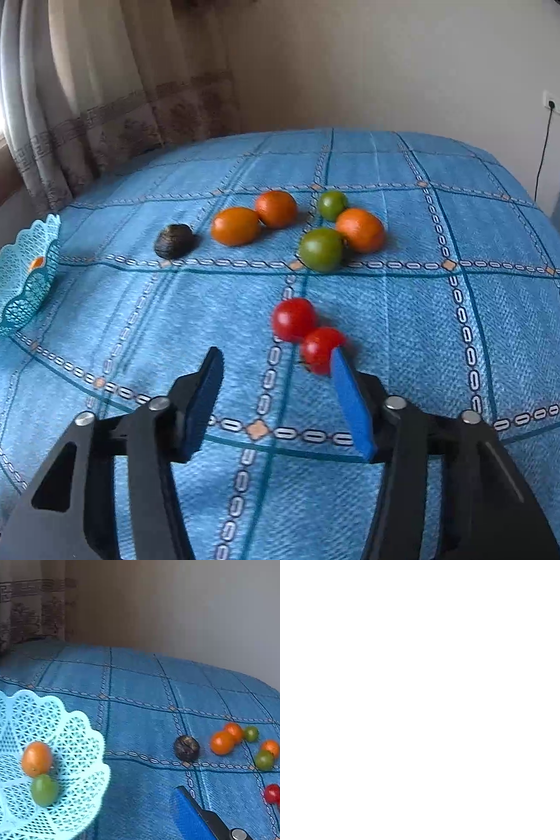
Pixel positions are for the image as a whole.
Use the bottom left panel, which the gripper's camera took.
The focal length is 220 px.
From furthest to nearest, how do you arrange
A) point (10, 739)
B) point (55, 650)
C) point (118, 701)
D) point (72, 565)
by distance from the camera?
point (72, 565) > point (55, 650) > point (118, 701) > point (10, 739)

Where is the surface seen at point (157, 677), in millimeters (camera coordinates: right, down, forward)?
(40, -51, 488)

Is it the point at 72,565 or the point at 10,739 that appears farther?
the point at 72,565

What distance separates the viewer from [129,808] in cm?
20.9

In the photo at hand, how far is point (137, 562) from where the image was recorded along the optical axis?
102.6 cm

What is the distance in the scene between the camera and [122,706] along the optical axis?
1.182 ft

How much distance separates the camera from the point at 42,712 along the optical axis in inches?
9.54

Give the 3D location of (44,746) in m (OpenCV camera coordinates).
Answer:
(-0.094, 0.046, 0.204)

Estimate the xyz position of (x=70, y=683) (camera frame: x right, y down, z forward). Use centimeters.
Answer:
(-12.2, -3.0, 37.9)

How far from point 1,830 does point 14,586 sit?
0.571 m

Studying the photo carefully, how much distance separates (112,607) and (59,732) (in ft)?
3.442

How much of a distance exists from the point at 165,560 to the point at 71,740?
3.795 feet

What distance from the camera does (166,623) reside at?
3.945ft

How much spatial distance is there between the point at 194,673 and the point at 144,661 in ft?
0.441

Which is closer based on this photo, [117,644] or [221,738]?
[221,738]

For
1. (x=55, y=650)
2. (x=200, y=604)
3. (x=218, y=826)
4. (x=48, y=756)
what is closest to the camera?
(x=218, y=826)

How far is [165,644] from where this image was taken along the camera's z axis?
1259 millimetres

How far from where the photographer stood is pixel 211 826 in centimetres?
7.7

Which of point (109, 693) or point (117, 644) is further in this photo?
point (117, 644)

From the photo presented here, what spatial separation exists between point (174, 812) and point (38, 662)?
416 mm

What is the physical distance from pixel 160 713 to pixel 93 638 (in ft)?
3.145

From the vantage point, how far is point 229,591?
3.676 ft

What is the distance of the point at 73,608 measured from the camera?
3.609ft
